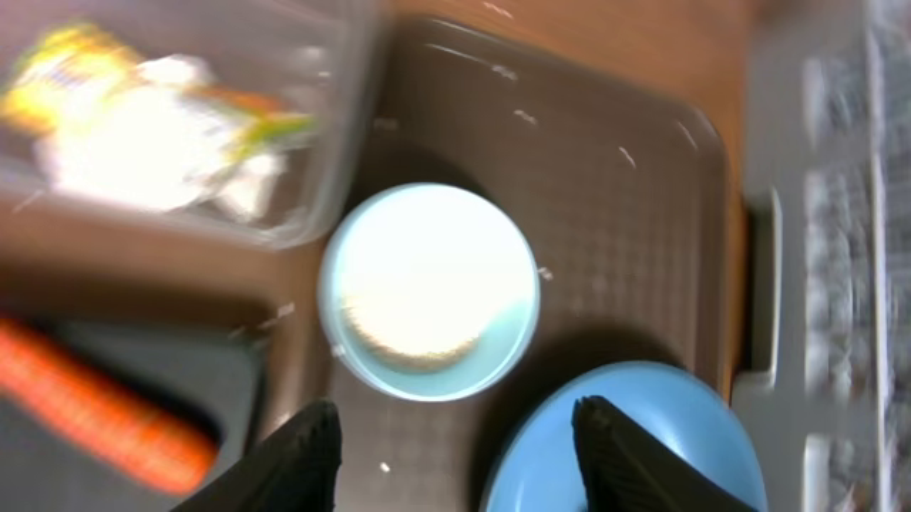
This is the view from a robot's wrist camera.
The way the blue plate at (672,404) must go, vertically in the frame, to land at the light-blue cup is up.
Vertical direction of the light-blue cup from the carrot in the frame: up
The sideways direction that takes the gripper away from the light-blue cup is right.
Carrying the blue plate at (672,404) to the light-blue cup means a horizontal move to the left in the frame.
